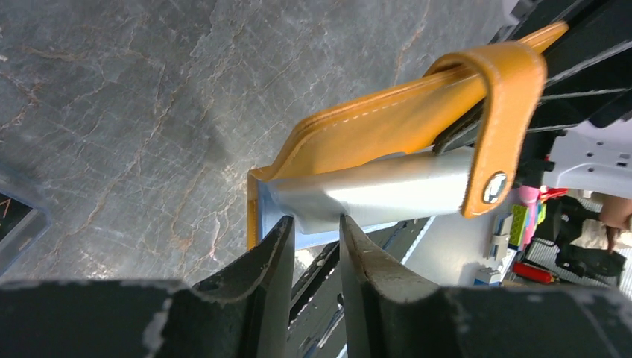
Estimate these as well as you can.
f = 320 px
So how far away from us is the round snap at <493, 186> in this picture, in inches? 3.4 in
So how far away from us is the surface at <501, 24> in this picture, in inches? 22.6 in
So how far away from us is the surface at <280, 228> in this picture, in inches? 4.7 in
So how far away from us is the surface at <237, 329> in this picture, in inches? 2.0 in
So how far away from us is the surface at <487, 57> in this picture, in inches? 2.9 in
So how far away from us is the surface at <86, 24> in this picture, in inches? 7.8 in
